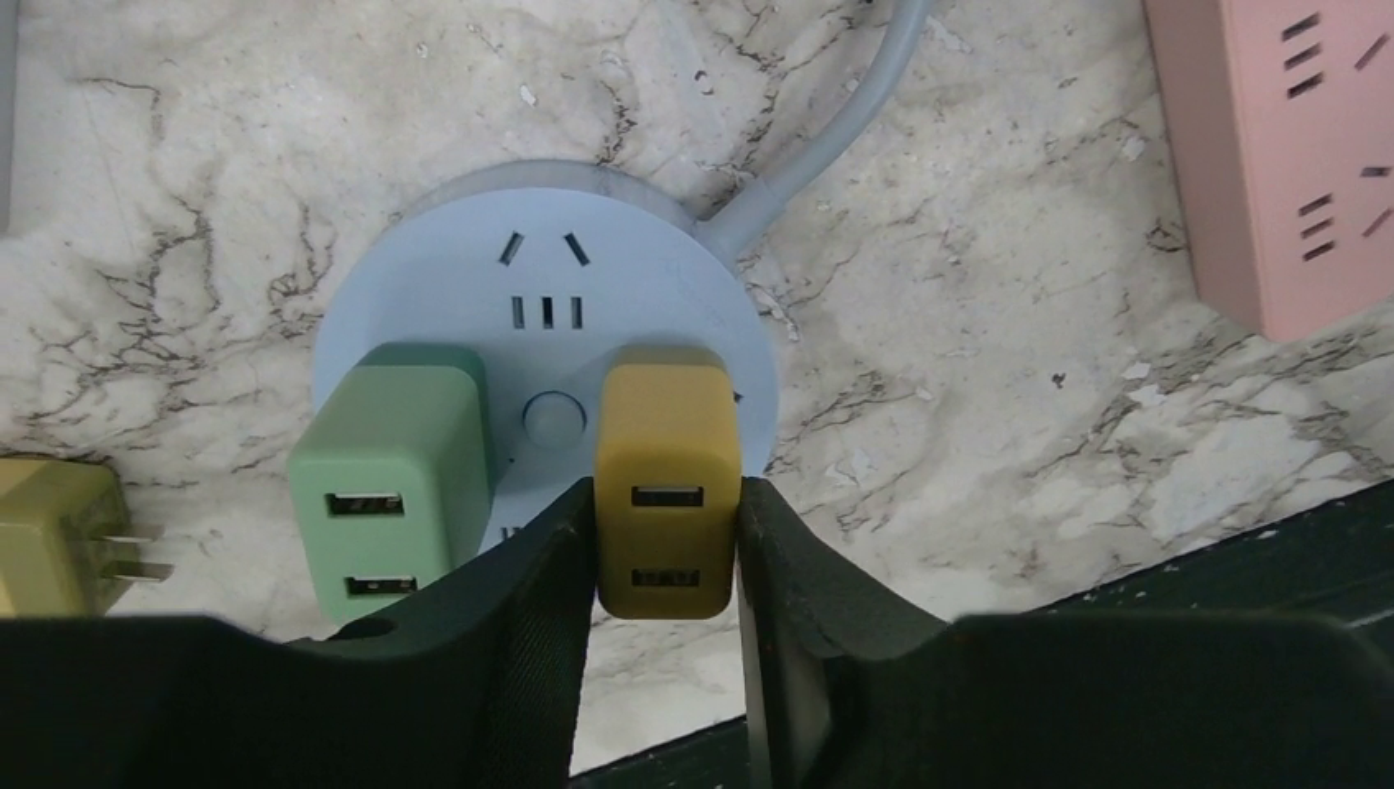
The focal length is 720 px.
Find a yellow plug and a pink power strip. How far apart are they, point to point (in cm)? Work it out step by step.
Yellow plug: pixel (669, 439), depth ≈ 12.4 cm
Pink power strip: pixel (1274, 66), depth ≈ 15.0 cm
Difference in the image plane ≈ 14.9 cm
Depth difference = 15.0 − 12.4 = 2.6 cm
Total distance = √(difference in the image plane² + depth difference²) = √(14.9² + 2.6²) = 15.1 cm
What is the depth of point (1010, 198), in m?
0.185
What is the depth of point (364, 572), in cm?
12.7
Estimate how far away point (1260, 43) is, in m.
0.147
